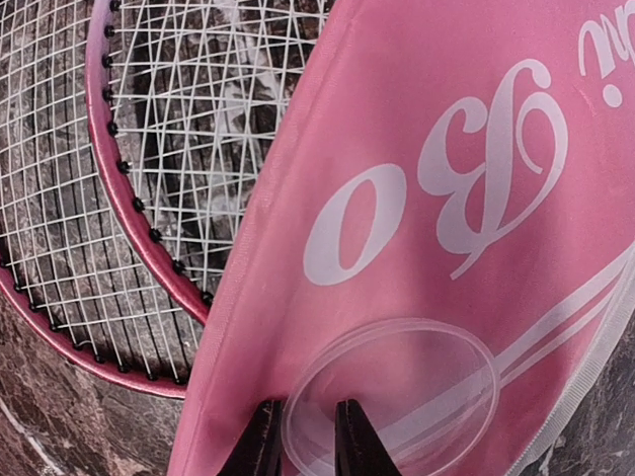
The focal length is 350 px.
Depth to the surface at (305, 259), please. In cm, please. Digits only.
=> 8.4
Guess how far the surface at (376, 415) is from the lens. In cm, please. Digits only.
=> 9.5
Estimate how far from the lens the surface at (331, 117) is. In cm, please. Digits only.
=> 8.1
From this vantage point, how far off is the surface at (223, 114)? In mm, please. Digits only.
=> 94
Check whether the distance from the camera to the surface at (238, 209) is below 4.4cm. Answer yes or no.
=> No.
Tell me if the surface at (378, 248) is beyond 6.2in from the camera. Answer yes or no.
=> No.
